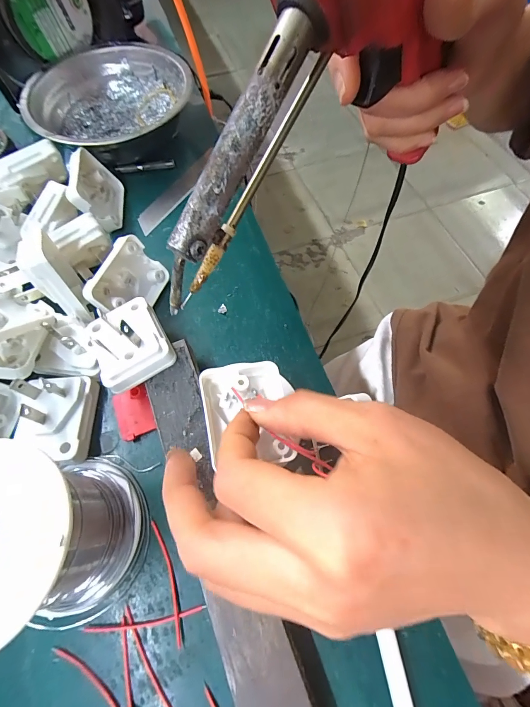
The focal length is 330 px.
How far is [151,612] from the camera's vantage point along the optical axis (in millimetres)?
151

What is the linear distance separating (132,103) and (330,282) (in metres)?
0.88

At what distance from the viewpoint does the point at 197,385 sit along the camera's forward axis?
0.17m

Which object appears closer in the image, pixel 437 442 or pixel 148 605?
pixel 437 442

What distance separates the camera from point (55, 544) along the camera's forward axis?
10.5cm

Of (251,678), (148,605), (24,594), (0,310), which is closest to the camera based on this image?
(24,594)

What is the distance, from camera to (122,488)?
0.562ft

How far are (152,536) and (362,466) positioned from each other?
12.0 cm

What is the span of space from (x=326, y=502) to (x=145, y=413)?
12.9 centimetres

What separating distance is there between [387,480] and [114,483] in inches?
5.56

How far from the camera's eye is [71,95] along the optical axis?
289 millimetres

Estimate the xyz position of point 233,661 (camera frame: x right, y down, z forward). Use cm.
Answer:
(-1.3, 12.2, 13.0)

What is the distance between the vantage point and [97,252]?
0.707ft

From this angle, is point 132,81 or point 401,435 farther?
point 132,81

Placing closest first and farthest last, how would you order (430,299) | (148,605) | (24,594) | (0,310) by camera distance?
(24,594)
(148,605)
(0,310)
(430,299)

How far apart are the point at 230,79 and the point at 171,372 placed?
86.73 inches

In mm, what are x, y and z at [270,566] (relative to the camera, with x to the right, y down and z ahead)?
(2, 64, 99)

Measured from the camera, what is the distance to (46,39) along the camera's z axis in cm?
26.8

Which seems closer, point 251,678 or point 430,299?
point 251,678

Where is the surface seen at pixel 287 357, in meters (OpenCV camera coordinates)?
(0.014, 0.003, 0.201)

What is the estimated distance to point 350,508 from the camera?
87 mm

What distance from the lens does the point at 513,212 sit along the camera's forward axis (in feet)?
4.02

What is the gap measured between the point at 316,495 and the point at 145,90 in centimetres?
37.0
